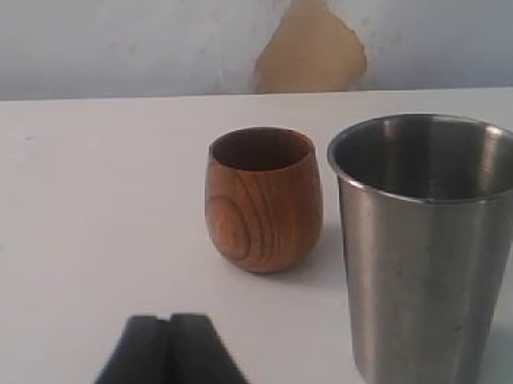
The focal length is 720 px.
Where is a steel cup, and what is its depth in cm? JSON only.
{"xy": [428, 256], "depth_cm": 30.4}
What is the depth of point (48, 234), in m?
0.52
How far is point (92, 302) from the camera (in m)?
0.44
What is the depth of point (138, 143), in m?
0.65
